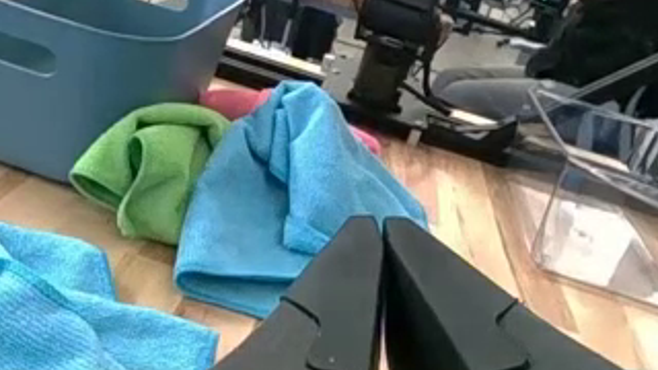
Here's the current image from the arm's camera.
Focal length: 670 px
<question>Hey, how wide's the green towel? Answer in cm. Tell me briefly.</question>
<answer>About 6.5 centimetres.</answer>
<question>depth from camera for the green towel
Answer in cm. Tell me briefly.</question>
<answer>42.3 centimetres or so.</answer>
